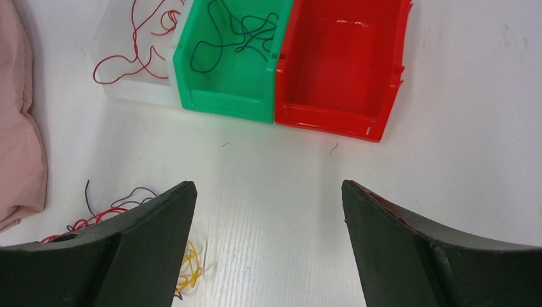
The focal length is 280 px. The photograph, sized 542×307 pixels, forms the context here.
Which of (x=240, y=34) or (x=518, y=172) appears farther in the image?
(x=240, y=34)

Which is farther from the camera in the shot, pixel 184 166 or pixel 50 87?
pixel 50 87

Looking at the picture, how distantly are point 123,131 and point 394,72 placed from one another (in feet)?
1.169

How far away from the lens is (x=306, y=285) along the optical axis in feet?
0.984

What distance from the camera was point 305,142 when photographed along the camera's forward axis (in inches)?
13.43

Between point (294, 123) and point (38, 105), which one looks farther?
point (38, 105)

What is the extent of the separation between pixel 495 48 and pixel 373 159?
0.660 ft

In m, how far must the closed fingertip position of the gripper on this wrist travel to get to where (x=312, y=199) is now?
0.184

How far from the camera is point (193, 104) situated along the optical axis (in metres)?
0.342

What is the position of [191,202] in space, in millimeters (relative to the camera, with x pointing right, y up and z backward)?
(-40, -25, -141)

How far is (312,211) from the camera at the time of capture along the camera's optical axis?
31.8 cm

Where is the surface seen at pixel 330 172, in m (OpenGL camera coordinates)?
(0.072, -0.021, -0.326)

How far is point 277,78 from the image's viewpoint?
0.947 feet

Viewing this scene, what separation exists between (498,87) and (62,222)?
0.577 m

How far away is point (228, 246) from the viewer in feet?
1.068

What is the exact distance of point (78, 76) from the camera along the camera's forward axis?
0.435 metres

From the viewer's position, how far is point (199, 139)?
368 mm

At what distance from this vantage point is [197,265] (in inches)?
12.80

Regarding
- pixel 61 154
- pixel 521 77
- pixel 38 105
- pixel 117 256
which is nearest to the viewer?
pixel 117 256

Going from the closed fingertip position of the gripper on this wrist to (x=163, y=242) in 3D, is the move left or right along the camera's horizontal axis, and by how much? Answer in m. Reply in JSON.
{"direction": "left", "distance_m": 0.039}

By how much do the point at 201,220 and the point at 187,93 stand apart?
15.6cm

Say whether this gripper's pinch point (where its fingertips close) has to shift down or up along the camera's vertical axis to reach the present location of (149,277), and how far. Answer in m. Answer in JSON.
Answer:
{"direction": "down", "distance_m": 0.025}

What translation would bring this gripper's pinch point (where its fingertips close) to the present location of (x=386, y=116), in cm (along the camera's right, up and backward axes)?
(12.0, 5.5, -12.9)

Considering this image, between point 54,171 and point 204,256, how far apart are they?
0.263 meters

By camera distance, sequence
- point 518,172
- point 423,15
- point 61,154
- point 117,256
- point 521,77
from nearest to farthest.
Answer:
point 117,256 < point 518,172 < point 521,77 < point 423,15 < point 61,154

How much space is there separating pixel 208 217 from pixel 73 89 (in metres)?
0.308

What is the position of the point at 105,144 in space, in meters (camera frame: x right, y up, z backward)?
(-0.236, 0.014, -0.393)
